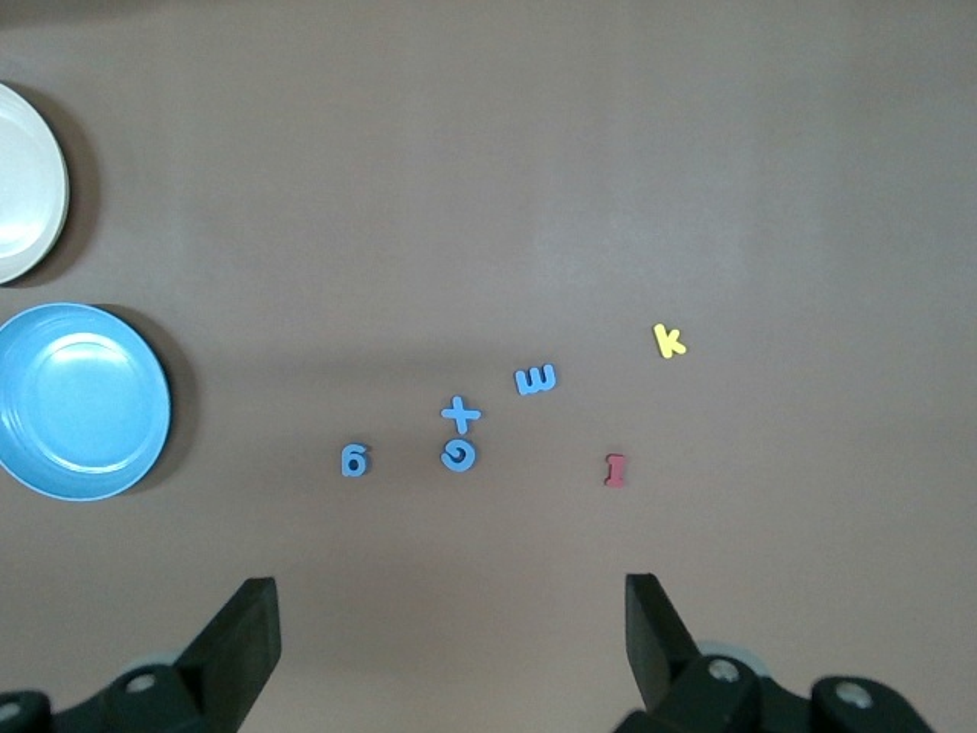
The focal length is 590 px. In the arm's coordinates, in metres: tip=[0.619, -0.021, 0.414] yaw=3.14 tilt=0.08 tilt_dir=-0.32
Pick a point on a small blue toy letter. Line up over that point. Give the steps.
Small blue toy letter: pixel (538, 382)
Going straight down, the gripper lands at: (509, 391)
Offset right in the picture ≈ 0.028 m
Offset up in the picture ≈ 0.009 m
Picture right, in the arm's axes = (cos(yaw), sin(yaw)) = (cos(3.14), sin(3.14)) = (-1.000, 0.002)
Picture up, in the arm's axes = (-sin(yaw), cos(yaw)) = (-0.002, -1.000)
Move = offset right · picture right + offset up · picture up = 0.028 · (-1.000, 0.002) + 0.009 · (-0.002, -1.000) = (-0.028, -0.009) m
New position = tip + move = (0.619, -0.021) + (-0.028, -0.009) = (0.591, -0.030) m
Length of the move = √((-0.028)² + (-0.009)²) = 0.029 m
Lined up before the move (within 0.02 m)? 0.029 ≥ 0.02, so no
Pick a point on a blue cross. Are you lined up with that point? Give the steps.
Blue cross: pixel (455, 413)
Going straight down, the gripper lands at: (509, 391)
Offset right in the picture ≈ -0.052 m
Offset up in the picture ≈ -0.020 m
Picture right, in the arm's axes = (cos(yaw), sin(yaw)) = (cos(3.14), sin(3.14)) = (-1.000, 0.002)
Picture up, in the arm's axes = (-sin(yaw), cos(yaw)) = (-0.002, -1.000)
Move = offset right · picture right + offset up · picture up = -0.052 · (-1.000, 0.002) + (-0.020) · (-0.002, -1.000) = (0.052, 0.020) m
New position = tip + move = (0.619, -0.021) + (0.052, 0.020) = (0.671, -0.001) m
Length of the move = √(0.052² + 0.020²) = 0.056 m
Lined up (within 0.02 m)? 0.056 ≥ 0.02, so no
